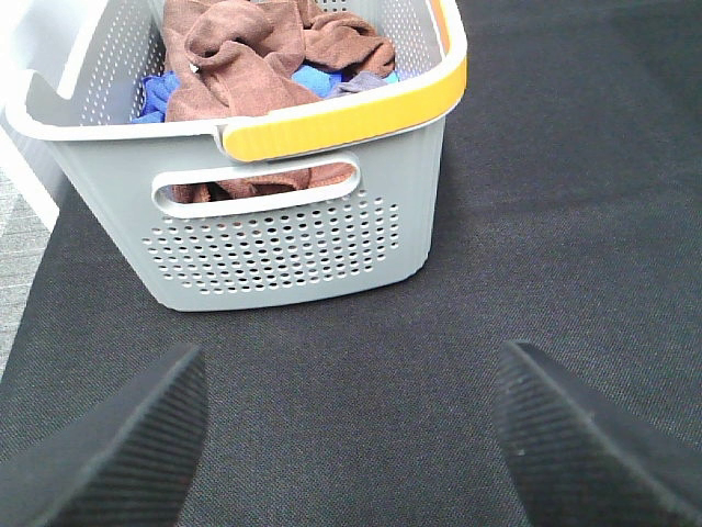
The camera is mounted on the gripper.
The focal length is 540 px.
[request] If someone slid the grey perforated basket at <286, 247> over to the blue cloth at <313, 80>, would it travel up or down in the frame?
[reply] Up
[request] In the camera view, which horizontal direction from the gripper is the blue cloth at <313, 80> in?
[reply] Left
[request] From the camera's view, does the gripper sit left or right of the grey perforated basket at <286, 247>?
[reply] Right
